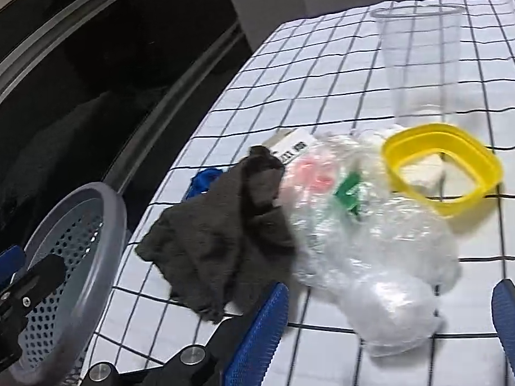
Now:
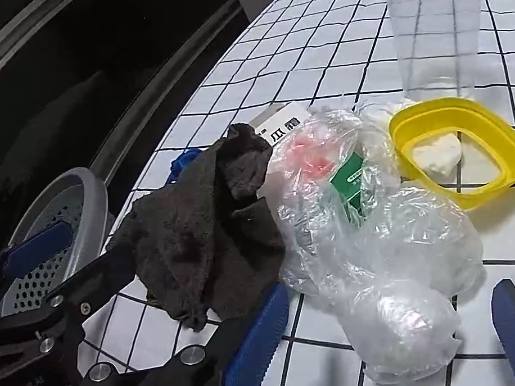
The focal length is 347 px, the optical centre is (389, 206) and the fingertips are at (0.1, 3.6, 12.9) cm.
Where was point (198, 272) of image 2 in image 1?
[223, 269]
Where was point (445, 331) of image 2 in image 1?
[427, 309]
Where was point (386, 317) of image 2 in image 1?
[379, 297]
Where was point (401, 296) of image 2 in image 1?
[391, 281]
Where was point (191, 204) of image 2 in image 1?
[221, 210]
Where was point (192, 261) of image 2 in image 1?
[218, 259]
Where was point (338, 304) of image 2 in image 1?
[341, 293]
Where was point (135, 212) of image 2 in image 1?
[165, 219]
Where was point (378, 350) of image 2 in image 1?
[373, 327]
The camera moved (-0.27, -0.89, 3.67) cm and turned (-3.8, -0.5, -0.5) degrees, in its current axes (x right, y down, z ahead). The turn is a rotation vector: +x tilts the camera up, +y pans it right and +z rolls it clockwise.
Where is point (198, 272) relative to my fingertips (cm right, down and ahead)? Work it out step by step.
In image 1: (223, 269)
Lens distortion: too large to triangulate
Depth by eye ≈ 13.9 cm
Right of the camera ≈ -8.7 cm
Down from the camera ≈ 3.0 cm
From the fingertips = (right, down, depth) − fingertips = (-8.7, 3.0, 13.9) − (0.1, 3.6, 12.9) = (-8.8, -0.6, 1.0) cm
Between the fingers? no
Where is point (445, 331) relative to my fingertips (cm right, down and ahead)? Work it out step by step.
In image 1: (427, 309)
Lens distortion: small
With the camera's turn undone = (427, 309) rotated by (3.8, 0.5, 0.5) degrees = (429, 285)
Shift in y = 285 − 331 = -46 px
Pixels from centre = 285 − 206 = 79 px
Depth = (focal length × move down − pixels from centre × move ahead) / shift = (347 × (-0.89) − 79 × 3.67) / (-46) = (-308.83 − 289.93) / (-46) = -598.76 / (-46) = 13.0 cm
Right of the camera ≈ 2.2 cm
Down from the camera ≈ 4.9 cm
From the fingertips = (right, down, depth) − fingertips = (2.2, 4.9, 13.0) − (0.1, 3.6, 12.9) = (2.1, 1.3, 0.1) cm
Between the fingers? maybe
